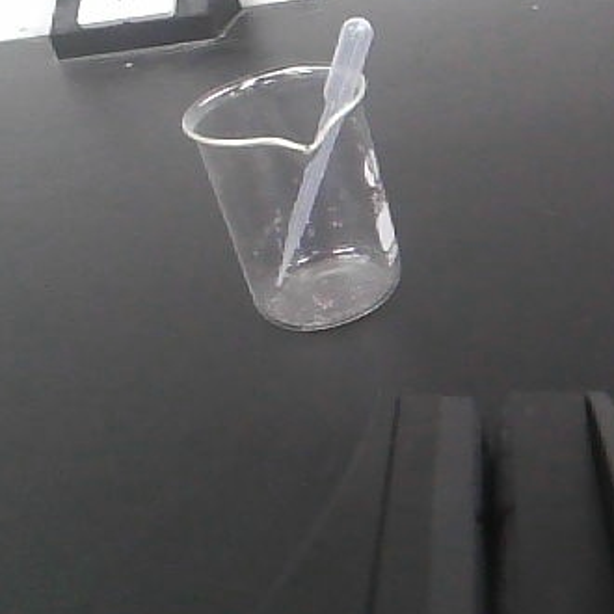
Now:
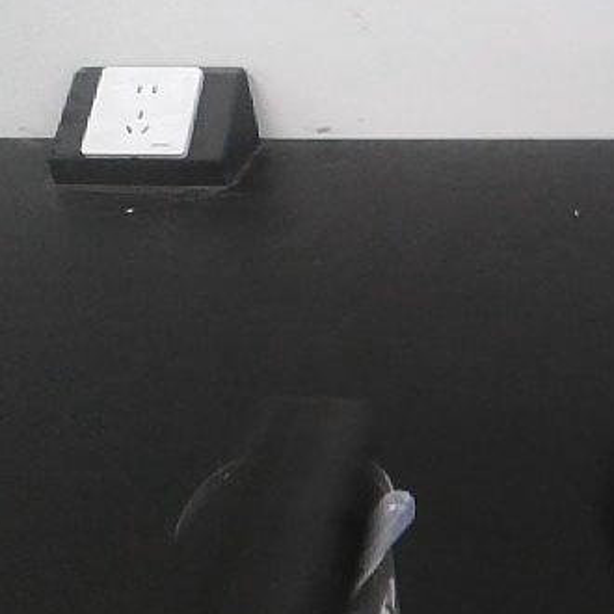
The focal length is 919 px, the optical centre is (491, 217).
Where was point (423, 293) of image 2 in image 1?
[398, 73]
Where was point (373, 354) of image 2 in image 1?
hidden
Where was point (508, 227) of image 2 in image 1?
[473, 25]
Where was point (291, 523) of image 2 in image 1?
on the gripper
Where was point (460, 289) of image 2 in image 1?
[432, 66]
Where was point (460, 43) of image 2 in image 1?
out of view
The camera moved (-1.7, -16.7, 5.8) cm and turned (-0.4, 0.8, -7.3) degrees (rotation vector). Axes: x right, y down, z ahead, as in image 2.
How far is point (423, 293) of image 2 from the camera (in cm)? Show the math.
Match in image 1: (398, 73)
Lens distortion: small
Corrected for the turn = (398, 73) rotated by (0.4, -0.8, 7.3) degrees = (404, 55)
Parallax in y = 55 - 293 = -238 px
Pixels from centre = 55 - 217 = -162 px
Depth = (focal length * move down - pixels from centre * move ahead) / parallax = (919 * (-16.7) - (-162) * 5.8) / (-238) = (-15347.3 - (-939.6)) / (-238) = -14407.7 / (-238) = 60.5 cm
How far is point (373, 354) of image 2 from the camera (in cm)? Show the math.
Match in image 1: hidden, so can't triangulate
Depth by eye ~ 54.9 cm
